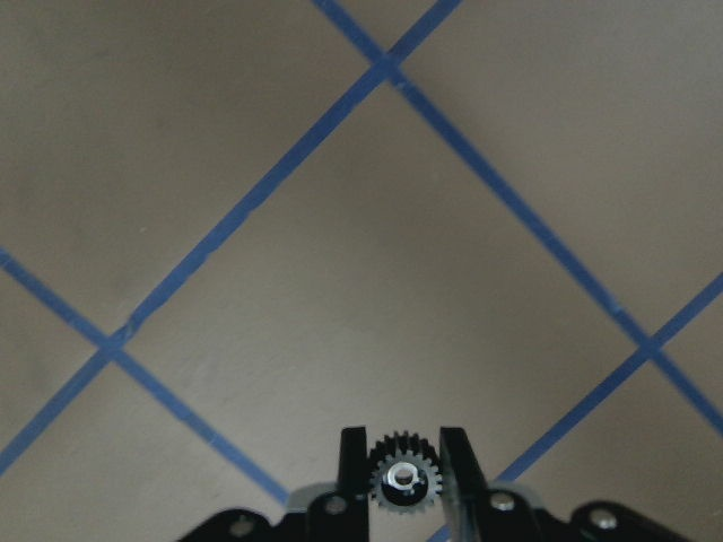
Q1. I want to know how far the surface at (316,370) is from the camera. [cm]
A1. Approximately 32.6cm.

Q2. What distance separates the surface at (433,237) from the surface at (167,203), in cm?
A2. Approximately 15.7cm.

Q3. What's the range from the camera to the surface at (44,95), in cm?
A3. Approximately 29.2cm.

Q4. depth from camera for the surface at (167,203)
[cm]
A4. Approximately 30.5cm.

